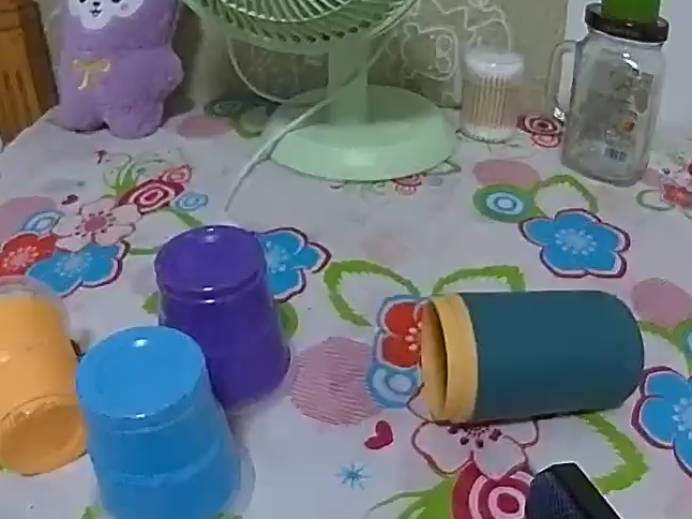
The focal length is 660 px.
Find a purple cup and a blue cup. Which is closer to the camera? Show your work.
Purple cup: at (222, 314), depth ≈ 30.6 cm
Blue cup: at (155, 432), depth ≈ 24.4 cm
Compare the depths: 24.4 < 30.6
Answer: blue cup
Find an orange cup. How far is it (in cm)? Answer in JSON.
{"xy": [16, 389], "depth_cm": 29.1}
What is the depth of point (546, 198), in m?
0.485
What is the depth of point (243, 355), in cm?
32.1
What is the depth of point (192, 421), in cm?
25.3
